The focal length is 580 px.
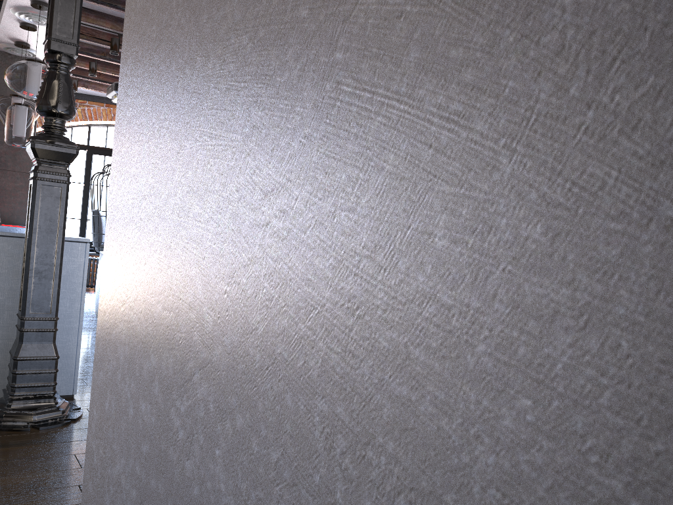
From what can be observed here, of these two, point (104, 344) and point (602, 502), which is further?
point (104, 344)

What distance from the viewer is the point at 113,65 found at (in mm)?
6503

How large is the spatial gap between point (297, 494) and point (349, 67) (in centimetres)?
34

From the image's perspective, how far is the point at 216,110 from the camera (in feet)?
2.19

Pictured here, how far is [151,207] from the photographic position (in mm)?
854

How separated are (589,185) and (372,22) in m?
0.23

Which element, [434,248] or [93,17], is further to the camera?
[93,17]

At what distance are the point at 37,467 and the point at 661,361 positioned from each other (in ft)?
7.92

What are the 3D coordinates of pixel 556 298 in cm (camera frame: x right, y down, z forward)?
(11, 2, 28)

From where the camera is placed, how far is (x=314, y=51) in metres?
0.49

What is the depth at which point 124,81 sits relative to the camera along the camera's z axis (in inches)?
41.2

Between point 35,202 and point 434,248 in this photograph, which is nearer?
point 434,248

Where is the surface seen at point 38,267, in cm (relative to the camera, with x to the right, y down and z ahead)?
(-136, 5, 265)

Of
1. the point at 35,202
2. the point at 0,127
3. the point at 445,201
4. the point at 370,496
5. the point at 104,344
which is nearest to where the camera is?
the point at 445,201

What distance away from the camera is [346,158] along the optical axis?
44 cm

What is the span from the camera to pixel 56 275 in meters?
2.69

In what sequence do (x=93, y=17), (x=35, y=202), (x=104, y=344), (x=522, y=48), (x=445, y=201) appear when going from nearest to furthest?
(x=522, y=48)
(x=445, y=201)
(x=104, y=344)
(x=35, y=202)
(x=93, y=17)

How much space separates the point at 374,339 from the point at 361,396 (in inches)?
1.7

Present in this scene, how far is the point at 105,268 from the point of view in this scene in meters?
1.07

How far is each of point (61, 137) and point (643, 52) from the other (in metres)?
2.83

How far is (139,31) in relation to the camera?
3.22ft

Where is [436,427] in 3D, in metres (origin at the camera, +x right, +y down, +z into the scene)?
(0.06, 0.10, 0.34)

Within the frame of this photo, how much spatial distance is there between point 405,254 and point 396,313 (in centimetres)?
4
